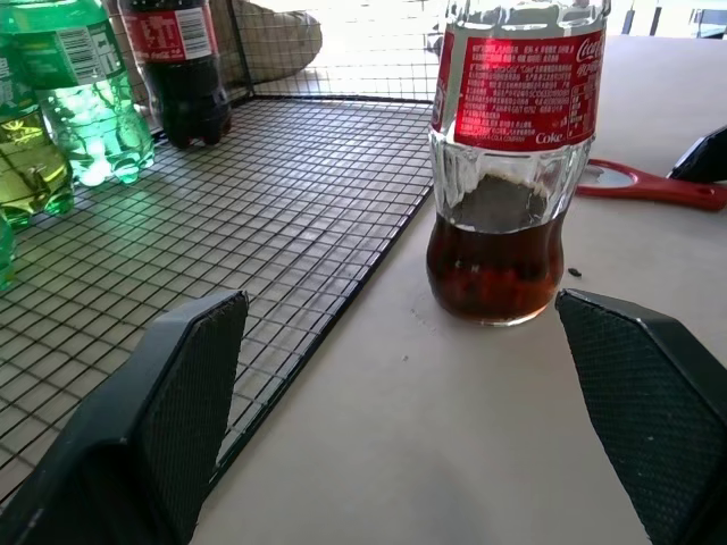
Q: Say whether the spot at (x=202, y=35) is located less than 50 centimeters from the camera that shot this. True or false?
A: true
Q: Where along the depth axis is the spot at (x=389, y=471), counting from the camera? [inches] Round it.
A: 5 inches.
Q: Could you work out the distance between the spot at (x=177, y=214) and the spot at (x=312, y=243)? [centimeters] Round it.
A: Approximately 10 centimeters.
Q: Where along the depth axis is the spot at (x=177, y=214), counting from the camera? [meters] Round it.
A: Looks like 0.28 meters.
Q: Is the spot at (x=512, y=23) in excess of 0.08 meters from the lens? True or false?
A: true
